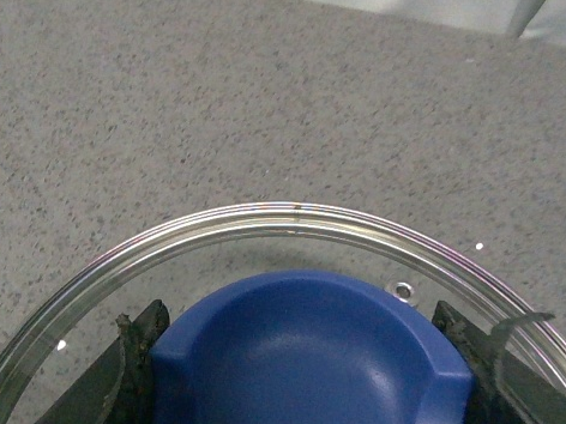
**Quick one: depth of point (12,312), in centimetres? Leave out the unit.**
19.3

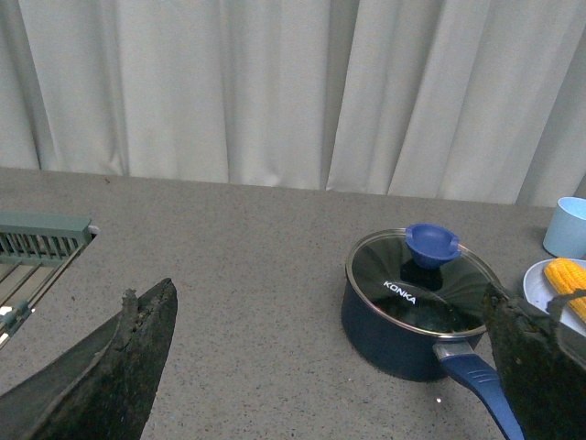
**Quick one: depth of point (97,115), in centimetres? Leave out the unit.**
67.4

